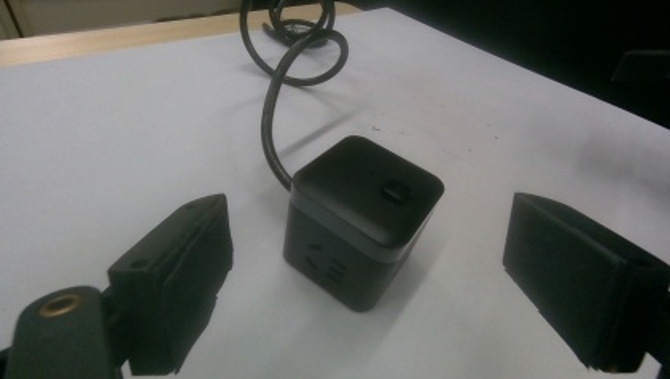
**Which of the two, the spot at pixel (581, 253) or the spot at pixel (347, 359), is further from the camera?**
spot at pixel (347, 359)

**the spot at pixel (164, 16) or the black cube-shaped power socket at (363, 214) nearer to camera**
black cube-shaped power socket at (363, 214)

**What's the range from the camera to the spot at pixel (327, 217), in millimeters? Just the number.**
150

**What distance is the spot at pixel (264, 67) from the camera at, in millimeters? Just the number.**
329

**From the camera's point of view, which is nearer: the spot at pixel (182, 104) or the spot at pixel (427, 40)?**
spot at pixel (182, 104)

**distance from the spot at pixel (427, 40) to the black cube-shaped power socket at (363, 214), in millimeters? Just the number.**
439

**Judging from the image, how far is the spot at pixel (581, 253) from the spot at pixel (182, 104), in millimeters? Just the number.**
283

